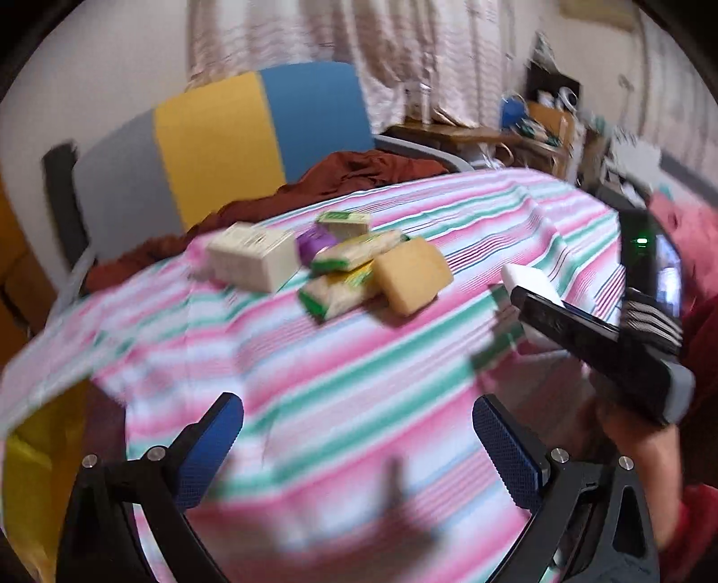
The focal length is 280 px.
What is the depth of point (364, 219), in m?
0.33
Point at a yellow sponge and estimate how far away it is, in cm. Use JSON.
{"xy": [412, 272], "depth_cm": 23.1}
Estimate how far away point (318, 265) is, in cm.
27.7
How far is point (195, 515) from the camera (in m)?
0.13
